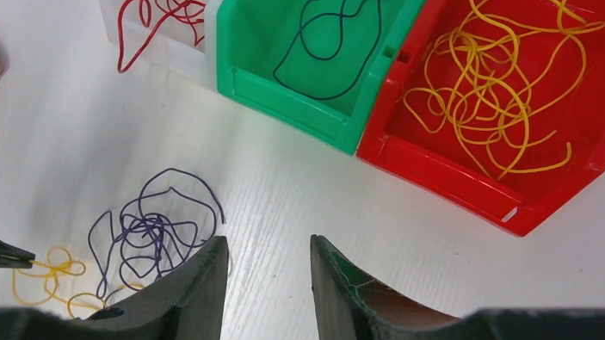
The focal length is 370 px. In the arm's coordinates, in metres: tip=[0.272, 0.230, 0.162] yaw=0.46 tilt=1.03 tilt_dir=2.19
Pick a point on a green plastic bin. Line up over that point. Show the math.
Green plastic bin: at (258, 15)
Going straight down, the gripper lands at: (318, 244)
Offset right in the picture: about -0.033 m
Offset up in the picture: about 0.167 m
Picture right, in the arm's axes = (cos(yaw), sin(yaw)) = (cos(0.46), sin(0.46)) = (0.896, 0.444)
Picture up, in the arm's axes = (-sin(yaw), cos(yaw)) = (-0.444, 0.896)
Move = offset right * picture right + offset up * picture up = -0.033 * (0.896, 0.444) + 0.167 * (-0.444, 0.896) = (-0.104, 0.135) m
Target = tip + move = (0.272, 0.230) + (-0.104, 0.135) = (0.168, 0.365) m
Distance to move = sqrt((-0.104)^2 + 0.135^2) = 0.170 m
Lined up already (within 0.02 m)? 0.170 >= 0.02, so no
